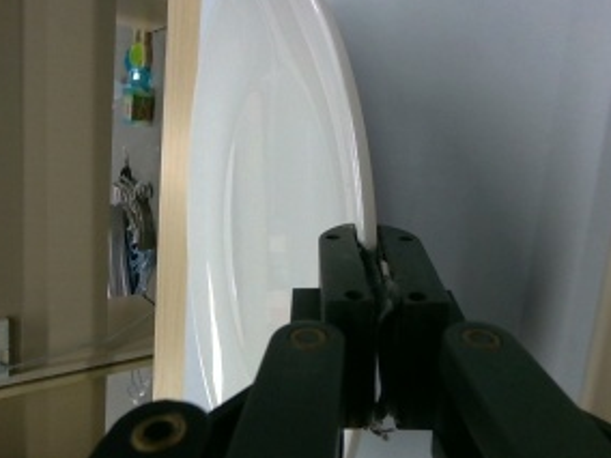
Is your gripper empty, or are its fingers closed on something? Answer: The gripper's fingers are closed on the rim of a white dish.
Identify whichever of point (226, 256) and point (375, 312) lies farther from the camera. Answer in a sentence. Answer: I think point (226, 256).
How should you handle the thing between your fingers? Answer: Keep a steady, gentle grip on its rim and move slowly so that it doesn't slip or knock against anything.
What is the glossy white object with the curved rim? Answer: It is a white plate or shallow dish.
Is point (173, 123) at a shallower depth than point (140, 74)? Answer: yes
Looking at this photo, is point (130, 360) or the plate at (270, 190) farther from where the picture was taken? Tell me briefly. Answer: point (130, 360)
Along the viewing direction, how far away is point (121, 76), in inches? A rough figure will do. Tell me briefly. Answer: 84 inches, roughly.
